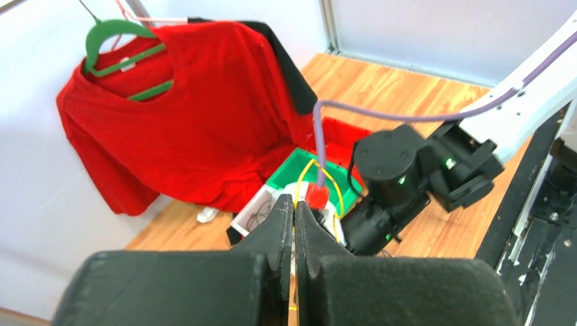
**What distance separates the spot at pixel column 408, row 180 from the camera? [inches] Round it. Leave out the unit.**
11

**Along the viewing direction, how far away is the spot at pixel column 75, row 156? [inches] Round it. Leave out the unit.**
25

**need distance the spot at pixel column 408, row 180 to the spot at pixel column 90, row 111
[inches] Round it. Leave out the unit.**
23

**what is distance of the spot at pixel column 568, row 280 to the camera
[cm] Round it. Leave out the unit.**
48

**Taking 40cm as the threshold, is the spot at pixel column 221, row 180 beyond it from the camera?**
Yes.

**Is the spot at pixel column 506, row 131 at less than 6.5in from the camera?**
No.

